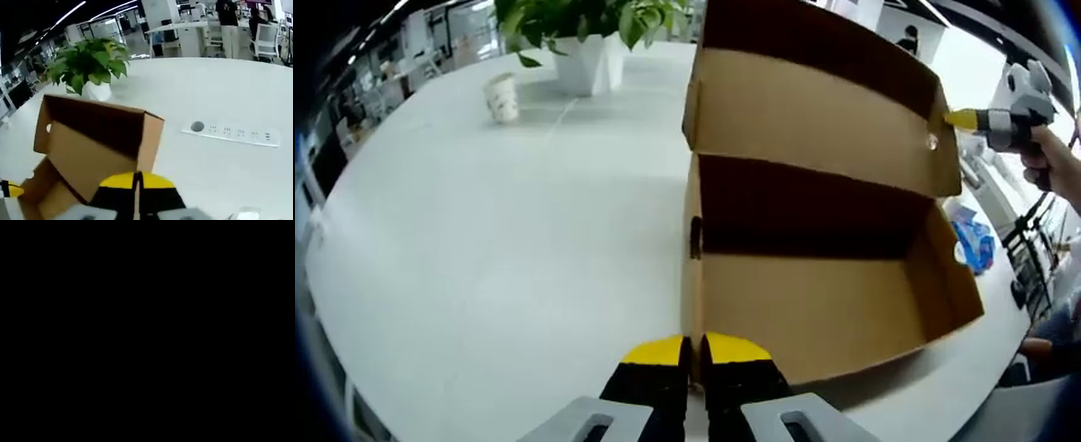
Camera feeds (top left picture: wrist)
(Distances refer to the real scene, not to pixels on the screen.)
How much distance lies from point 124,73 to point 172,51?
3.712m

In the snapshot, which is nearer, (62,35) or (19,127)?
(19,127)

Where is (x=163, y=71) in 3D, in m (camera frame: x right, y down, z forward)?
(0.094, -0.210, 0.758)

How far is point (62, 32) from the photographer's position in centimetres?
495.8

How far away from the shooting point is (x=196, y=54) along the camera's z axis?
8.967 ft

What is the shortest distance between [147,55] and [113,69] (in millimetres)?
3842

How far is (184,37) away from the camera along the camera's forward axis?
2638mm

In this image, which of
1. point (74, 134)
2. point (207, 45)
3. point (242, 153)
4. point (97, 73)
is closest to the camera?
point (74, 134)

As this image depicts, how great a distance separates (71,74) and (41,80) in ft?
15.735

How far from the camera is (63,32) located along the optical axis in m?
4.996

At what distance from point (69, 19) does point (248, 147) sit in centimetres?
713.9

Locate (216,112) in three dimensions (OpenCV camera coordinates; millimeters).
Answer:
(218, 10, 410)

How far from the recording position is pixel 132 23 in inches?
206.95

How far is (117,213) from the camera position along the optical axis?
2.37 inches

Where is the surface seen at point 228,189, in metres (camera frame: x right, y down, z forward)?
(0.169, 0.161, 0.223)

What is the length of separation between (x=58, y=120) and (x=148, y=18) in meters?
5.651

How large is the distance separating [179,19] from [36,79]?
18.830ft

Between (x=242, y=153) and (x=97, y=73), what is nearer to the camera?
(x=242, y=153)

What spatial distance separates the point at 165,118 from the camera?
449mm

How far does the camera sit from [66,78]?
0.512m

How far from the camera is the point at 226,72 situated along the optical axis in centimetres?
58.9

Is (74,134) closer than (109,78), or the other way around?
(74,134)

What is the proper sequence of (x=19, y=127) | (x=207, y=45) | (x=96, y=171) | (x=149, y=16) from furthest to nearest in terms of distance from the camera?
(x=149, y=16), (x=207, y=45), (x=19, y=127), (x=96, y=171)
